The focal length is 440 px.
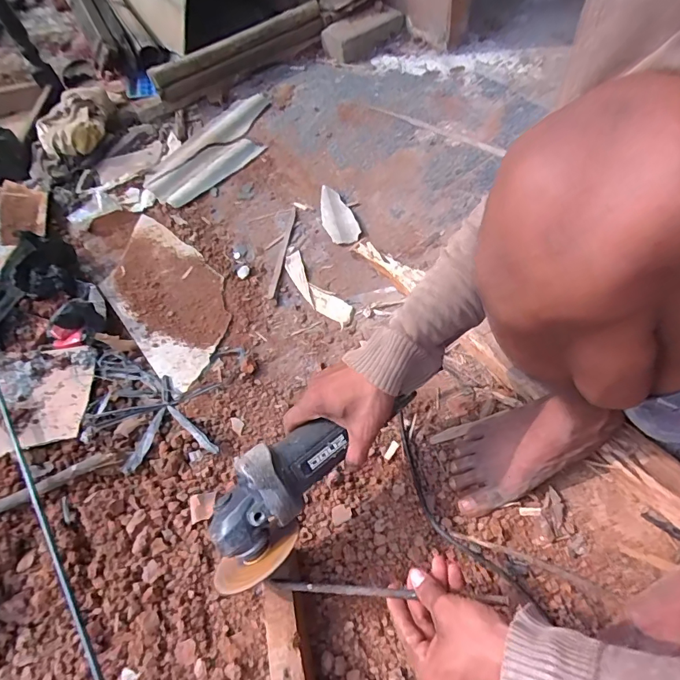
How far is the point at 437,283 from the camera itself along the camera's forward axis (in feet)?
1.46

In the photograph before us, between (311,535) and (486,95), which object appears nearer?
(311,535)

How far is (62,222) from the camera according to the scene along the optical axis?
36.05 inches

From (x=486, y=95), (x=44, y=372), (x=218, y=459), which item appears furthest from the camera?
(x=486, y=95)

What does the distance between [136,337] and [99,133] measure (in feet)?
1.89

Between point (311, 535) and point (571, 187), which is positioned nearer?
point (571, 187)

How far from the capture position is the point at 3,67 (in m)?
1.39

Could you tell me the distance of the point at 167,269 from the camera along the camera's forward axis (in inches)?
31.72

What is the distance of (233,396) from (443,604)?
402mm

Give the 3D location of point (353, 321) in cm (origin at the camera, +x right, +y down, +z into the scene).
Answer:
(2.1, -3.0, 71.7)

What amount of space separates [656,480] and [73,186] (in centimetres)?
120.3

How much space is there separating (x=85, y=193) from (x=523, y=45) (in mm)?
1090

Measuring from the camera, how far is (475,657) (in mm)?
333

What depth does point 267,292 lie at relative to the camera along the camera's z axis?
76.7cm

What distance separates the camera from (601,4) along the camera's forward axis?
0.22 metres

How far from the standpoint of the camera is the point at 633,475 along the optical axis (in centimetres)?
51.7

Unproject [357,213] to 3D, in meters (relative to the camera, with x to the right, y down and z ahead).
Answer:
(0.034, -0.248, 0.855)

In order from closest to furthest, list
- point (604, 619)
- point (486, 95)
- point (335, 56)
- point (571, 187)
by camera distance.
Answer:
point (571, 187) → point (604, 619) → point (486, 95) → point (335, 56)

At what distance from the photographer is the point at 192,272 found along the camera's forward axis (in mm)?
807

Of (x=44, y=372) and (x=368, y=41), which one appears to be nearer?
(x=44, y=372)

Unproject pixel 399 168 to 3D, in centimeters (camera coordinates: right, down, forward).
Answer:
(12.3, -35.3, 90.2)

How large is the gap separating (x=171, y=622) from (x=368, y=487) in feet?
0.89

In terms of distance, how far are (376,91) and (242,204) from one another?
0.46 metres
